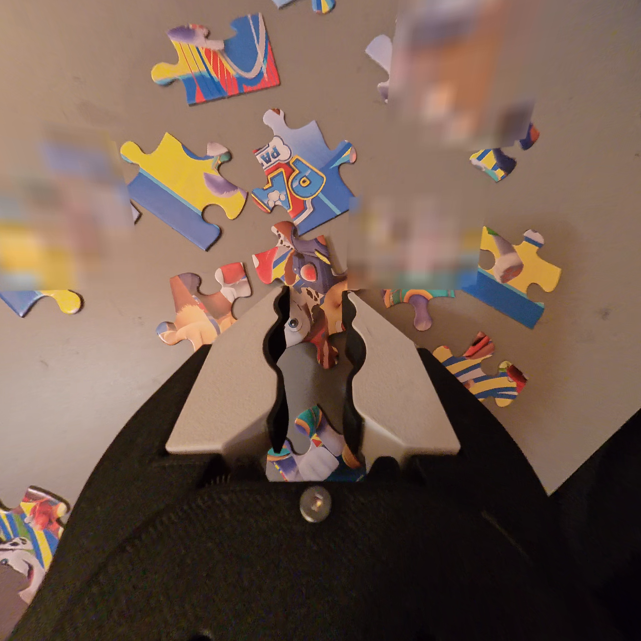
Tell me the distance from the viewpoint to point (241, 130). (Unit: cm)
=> 16.3 cm
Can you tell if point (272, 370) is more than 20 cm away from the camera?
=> Nope
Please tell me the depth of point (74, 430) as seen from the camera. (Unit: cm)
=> 15.3 cm
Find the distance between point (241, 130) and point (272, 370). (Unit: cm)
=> 15.7 cm
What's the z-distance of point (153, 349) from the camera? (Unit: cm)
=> 15.7 cm
